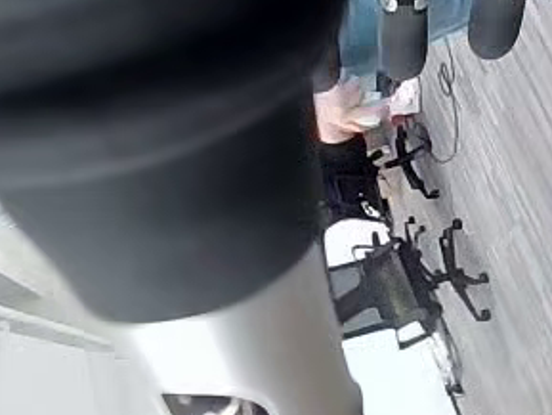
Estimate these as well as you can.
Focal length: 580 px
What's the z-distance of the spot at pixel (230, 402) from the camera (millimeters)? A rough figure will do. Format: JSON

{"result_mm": 76}

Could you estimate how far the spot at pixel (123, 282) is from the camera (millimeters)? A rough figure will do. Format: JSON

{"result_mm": 69}

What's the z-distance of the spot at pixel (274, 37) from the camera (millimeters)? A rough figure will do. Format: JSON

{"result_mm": 66}

